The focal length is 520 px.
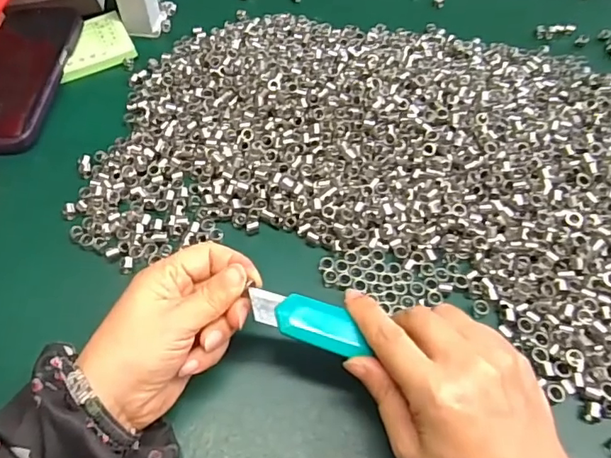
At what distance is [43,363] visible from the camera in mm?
262

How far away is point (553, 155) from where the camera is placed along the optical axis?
41.3 cm

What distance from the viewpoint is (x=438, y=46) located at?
491mm

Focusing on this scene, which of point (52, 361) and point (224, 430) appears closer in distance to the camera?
point (52, 361)

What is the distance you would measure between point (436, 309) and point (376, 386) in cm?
5.2

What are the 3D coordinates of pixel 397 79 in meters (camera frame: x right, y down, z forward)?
(0.078, -0.129, 0.432)

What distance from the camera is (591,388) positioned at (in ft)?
1.08

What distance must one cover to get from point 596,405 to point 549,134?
0.21 meters

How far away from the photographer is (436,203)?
0.39 m

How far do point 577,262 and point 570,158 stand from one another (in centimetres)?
9.7

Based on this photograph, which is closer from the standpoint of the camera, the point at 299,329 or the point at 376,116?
the point at 299,329

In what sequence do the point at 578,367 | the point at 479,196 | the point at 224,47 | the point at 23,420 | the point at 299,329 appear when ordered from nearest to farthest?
the point at 23,420 → the point at 299,329 → the point at 578,367 → the point at 479,196 → the point at 224,47

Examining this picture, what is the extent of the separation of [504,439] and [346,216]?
0.18 metres

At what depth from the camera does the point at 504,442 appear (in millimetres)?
247

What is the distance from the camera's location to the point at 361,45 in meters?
0.49

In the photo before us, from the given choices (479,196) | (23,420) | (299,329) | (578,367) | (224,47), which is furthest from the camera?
(224,47)

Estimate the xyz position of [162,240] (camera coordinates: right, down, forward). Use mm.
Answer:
(-104, 7, 374)

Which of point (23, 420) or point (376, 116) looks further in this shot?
point (376, 116)

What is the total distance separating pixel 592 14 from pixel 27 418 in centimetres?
62.8

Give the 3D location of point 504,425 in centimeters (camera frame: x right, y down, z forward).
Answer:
(9.1, 8.9, 24.9)

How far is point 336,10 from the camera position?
0.54 m

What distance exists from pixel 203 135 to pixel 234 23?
0.525 ft

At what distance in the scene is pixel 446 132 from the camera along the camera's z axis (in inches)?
16.25
